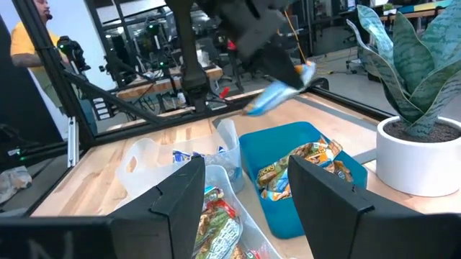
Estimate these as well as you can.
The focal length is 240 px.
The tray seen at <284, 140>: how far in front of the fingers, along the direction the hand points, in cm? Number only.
28.9
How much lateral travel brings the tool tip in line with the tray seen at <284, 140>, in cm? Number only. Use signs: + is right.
8.8
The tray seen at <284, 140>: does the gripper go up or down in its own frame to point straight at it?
down
